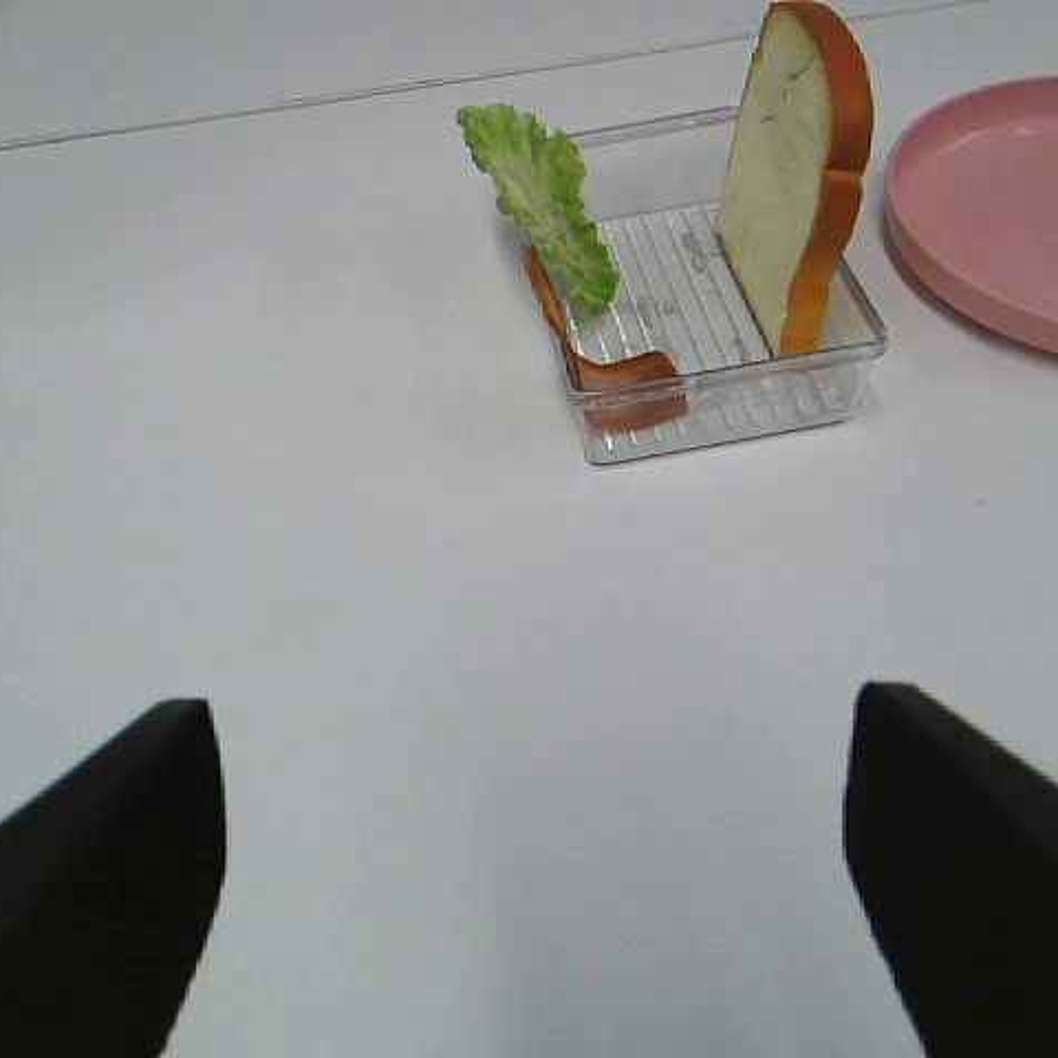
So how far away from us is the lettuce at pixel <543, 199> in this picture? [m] Close to 0.535 m.
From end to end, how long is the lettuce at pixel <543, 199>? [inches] 4.4 in or so.
